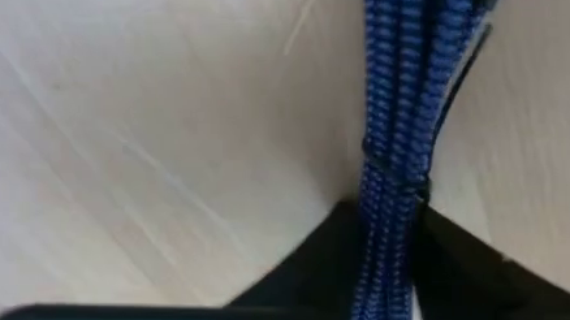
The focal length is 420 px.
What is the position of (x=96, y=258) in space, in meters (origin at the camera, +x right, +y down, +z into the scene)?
(-0.046, 0.024, 0.111)

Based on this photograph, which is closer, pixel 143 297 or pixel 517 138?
pixel 517 138

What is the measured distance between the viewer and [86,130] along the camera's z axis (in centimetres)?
9.2

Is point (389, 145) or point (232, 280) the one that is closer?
point (389, 145)

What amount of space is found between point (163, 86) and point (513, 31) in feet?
0.22

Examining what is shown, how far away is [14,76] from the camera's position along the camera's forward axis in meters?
0.09

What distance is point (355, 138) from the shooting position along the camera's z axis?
8.6cm

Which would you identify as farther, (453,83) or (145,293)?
(145,293)

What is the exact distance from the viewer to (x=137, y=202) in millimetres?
100

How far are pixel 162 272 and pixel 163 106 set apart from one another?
0.05 m

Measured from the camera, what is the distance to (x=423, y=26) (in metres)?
0.07

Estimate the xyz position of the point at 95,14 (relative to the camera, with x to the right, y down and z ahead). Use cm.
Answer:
(-3.4, -2.6, 7.9)

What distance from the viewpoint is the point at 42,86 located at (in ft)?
0.29

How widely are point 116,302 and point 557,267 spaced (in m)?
0.12

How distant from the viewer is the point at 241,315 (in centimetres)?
3.6

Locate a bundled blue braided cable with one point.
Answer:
(398, 53)

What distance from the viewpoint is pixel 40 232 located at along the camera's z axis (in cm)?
10.8
